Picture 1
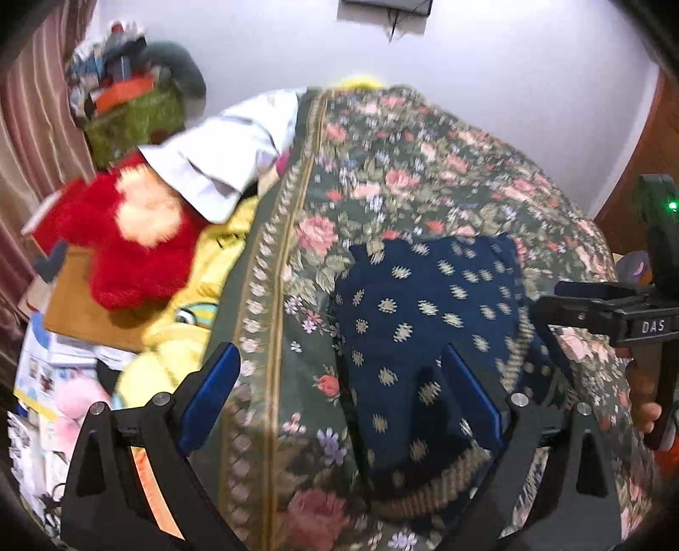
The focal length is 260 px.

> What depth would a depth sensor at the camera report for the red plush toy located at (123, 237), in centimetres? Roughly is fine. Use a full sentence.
The distance from the camera to the red plush toy located at (123, 237) is 25 cm.
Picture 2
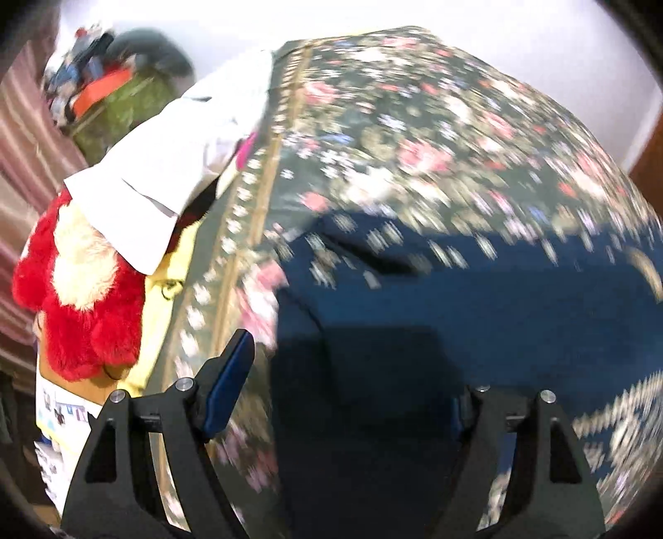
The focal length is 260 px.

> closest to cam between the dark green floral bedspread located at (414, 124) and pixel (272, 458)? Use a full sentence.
The nearer to the camera, of the dark green floral bedspread located at (414, 124) and pixel (272, 458), is pixel (272, 458).
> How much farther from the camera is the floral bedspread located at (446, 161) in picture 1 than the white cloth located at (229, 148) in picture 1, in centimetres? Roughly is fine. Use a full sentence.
The offset in depth of the floral bedspread located at (446, 161) in picture 1 relative to the white cloth located at (229, 148) in picture 1 is 10 cm.
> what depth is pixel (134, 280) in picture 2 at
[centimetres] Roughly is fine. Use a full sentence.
The distance from the camera to pixel (134, 280) in picture 2 is 21 cm.
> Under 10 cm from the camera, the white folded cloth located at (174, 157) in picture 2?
No.
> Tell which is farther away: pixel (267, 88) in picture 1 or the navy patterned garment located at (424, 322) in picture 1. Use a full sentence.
Checking pixel (267, 88) in picture 1 against the navy patterned garment located at (424, 322) in picture 1, the farther from the camera turns out to be pixel (267, 88) in picture 1.
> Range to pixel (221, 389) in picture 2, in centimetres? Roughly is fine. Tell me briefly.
Pixel (221, 389) in picture 2 is at a depth of 7 cm.
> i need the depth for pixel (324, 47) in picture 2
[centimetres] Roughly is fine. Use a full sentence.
The z-distance from the camera to pixel (324, 47) in picture 2 is 32 cm.
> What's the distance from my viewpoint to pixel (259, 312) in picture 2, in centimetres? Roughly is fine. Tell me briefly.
Pixel (259, 312) in picture 2 sits 16 cm from the camera.
